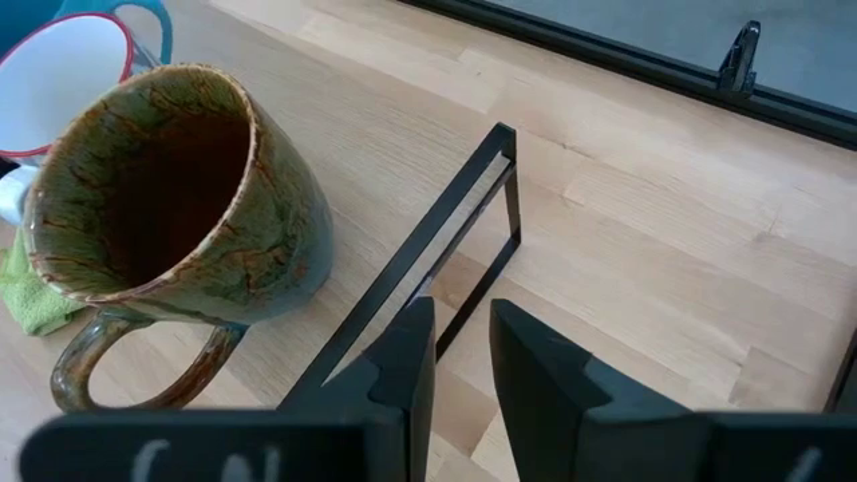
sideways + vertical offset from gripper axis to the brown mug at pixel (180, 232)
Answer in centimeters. left 14.0 centimeters, then down 2.0 centimeters
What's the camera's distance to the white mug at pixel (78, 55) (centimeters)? 21.8 centimeters
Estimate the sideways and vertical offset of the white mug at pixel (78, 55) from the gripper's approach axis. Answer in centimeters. left 18.7 centimeters, then up 6.6 centimeters
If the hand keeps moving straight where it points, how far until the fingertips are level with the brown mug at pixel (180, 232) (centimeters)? 11.8 centimeters
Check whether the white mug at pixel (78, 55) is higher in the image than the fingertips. yes
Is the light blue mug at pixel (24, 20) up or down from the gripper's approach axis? up
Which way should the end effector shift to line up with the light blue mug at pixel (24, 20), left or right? left
